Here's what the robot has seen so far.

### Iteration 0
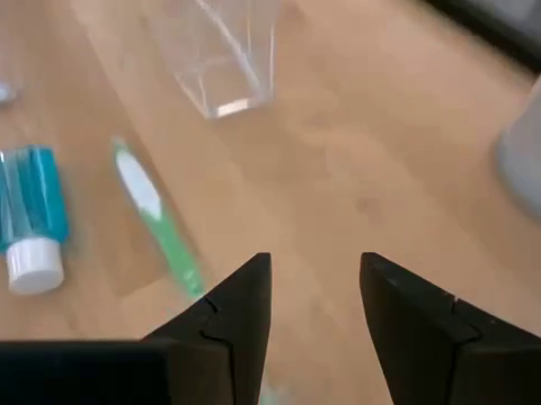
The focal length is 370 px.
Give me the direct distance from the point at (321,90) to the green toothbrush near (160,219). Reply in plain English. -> Estimated: 6.1 inches.
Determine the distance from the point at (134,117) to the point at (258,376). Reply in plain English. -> approx 8.7 inches
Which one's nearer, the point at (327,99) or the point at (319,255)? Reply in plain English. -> That would be the point at (319,255).

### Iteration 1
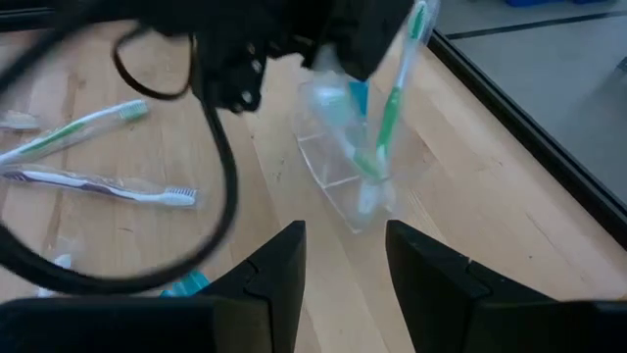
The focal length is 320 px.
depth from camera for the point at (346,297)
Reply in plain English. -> 10.0 inches, roughly.
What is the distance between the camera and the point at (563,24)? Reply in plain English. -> The camera is 94.2 inches from the point at (563,24).
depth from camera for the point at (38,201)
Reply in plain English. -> That's 11.3 inches.
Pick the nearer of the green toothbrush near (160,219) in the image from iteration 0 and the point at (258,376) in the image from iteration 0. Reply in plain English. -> The point at (258,376) in the image from iteration 0, I think.
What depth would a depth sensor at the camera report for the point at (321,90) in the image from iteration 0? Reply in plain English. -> Its depth is about 10.9 inches.
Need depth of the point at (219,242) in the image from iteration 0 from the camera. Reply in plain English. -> The point at (219,242) in the image from iteration 0 sits about 8.0 inches away.
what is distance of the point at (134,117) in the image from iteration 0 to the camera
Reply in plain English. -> About 10.2 inches.
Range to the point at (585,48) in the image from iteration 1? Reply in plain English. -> Depth: 86.3 inches.
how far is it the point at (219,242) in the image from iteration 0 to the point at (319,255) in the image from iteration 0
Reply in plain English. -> Best guess: 2.2 inches.
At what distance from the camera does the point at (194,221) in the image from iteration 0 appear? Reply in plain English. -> Around 8.3 inches.
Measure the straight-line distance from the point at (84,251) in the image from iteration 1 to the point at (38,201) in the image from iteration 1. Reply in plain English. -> Roughly 3.0 inches in a straight line.
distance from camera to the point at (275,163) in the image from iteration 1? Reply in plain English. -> Around 13.1 inches.
